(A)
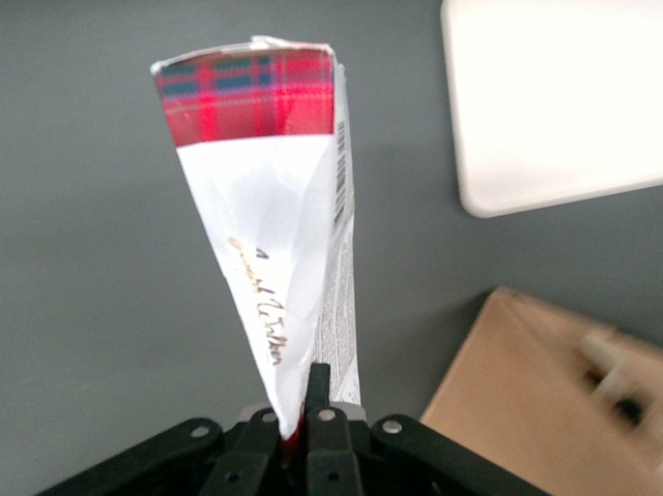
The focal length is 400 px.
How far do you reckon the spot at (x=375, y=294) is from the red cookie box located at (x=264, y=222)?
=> 0.453m.
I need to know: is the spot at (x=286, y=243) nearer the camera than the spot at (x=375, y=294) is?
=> Yes.
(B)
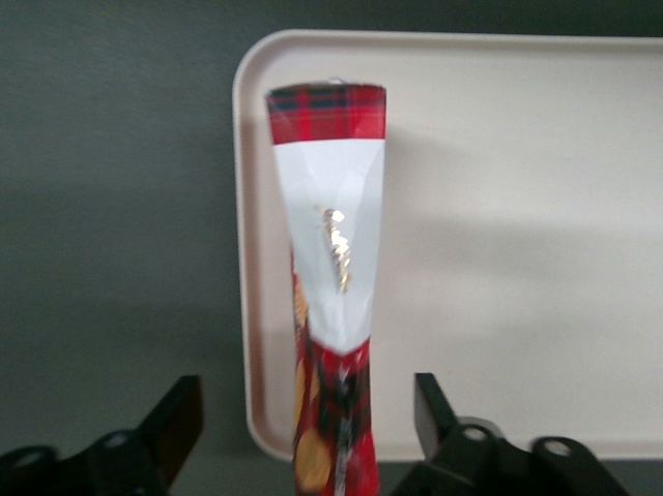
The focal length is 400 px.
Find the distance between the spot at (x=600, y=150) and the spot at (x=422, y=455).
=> 0.234m.
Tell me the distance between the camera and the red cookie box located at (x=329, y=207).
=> 0.133m.
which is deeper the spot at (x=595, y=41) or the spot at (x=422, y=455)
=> The spot at (x=422, y=455).
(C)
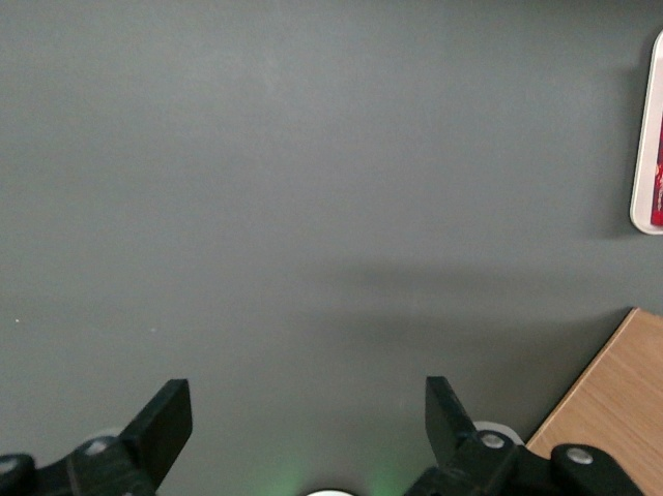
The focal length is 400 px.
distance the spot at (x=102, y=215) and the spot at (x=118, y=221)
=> 0.023m.
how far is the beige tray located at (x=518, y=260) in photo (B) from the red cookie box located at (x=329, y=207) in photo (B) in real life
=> 0.175m.
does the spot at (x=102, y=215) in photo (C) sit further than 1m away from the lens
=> No.
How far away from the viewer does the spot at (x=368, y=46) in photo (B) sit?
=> 0.228m.
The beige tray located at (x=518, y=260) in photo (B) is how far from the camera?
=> 0.259m.
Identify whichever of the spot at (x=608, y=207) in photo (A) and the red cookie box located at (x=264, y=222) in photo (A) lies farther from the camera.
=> The spot at (x=608, y=207) in photo (A).
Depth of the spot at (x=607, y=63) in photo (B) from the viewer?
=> 0.235m.
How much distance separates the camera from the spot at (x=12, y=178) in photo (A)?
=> 0.499m.
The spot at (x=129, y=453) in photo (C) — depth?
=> 0.107m.
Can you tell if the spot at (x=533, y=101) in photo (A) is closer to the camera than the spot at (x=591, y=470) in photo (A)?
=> No.
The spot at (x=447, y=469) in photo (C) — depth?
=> 0.088m.
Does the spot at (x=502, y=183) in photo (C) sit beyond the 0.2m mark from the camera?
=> Yes.
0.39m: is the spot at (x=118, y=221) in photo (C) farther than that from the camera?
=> Yes.
